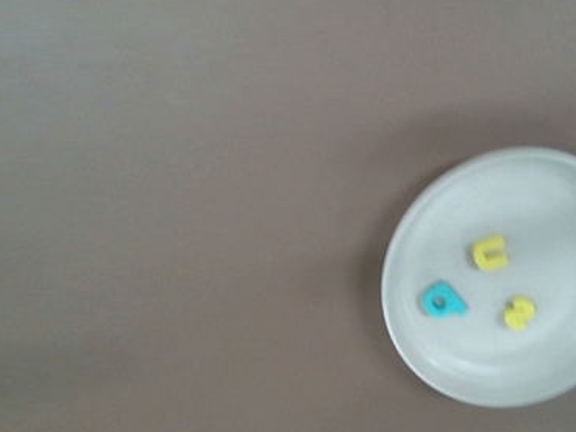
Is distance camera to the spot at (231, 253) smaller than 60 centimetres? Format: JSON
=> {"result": true}
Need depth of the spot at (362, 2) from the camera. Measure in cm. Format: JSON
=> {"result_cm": 40.4}
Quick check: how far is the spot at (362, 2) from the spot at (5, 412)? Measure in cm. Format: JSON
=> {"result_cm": 41.0}
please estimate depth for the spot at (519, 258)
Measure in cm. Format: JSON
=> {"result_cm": 43.7}
